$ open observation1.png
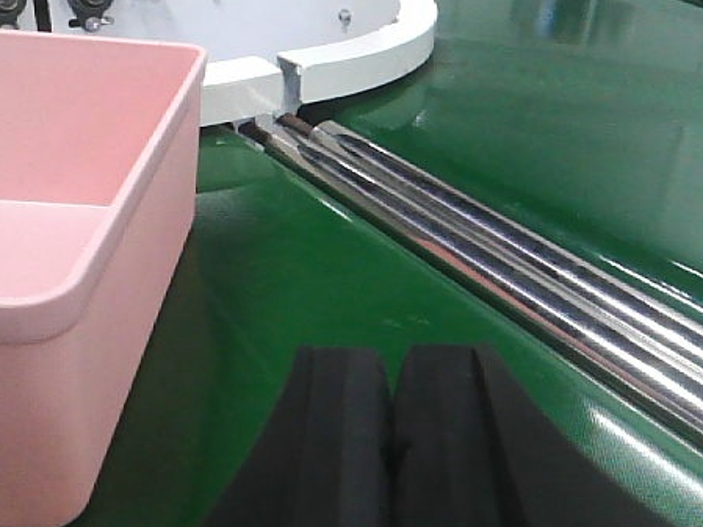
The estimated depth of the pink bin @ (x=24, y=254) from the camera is 16.0 inches.
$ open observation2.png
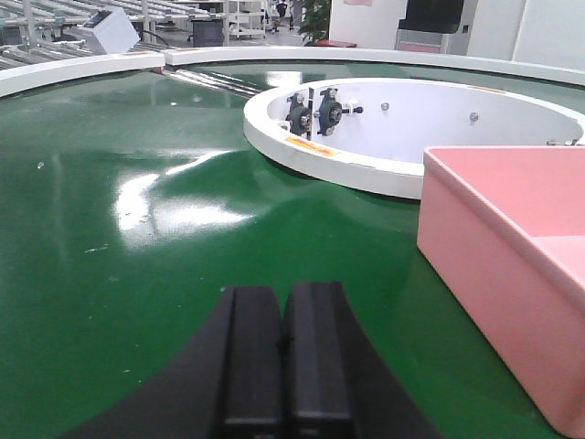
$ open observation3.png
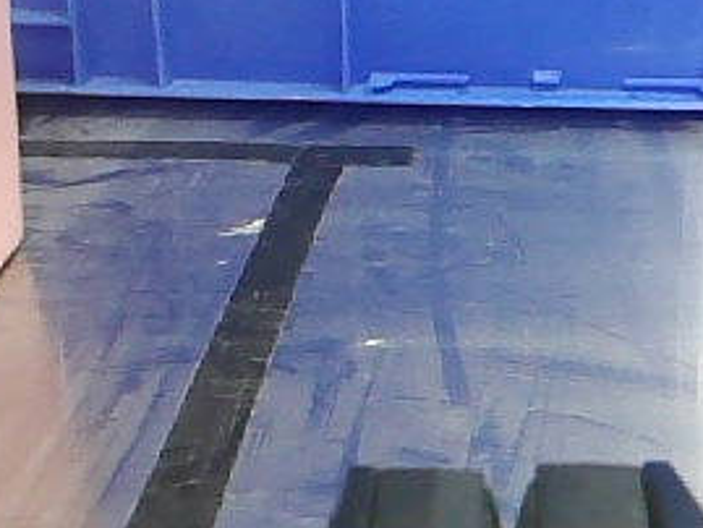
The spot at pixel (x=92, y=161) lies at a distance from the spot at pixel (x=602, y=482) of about 13.6 inches.
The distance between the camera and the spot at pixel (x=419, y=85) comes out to 17.9 inches.
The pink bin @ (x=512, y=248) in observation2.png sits 11.6 inches from the camera.
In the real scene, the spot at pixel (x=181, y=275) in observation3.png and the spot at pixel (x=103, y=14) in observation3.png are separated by 5.7 inches, point to point.
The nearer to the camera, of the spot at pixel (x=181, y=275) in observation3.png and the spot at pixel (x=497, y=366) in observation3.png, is the spot at pixel (x=497, y=366) in observation3.png.
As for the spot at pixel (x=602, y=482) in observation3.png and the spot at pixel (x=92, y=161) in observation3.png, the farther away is the spot at pixel (x=92, y=161) in observation3.png.
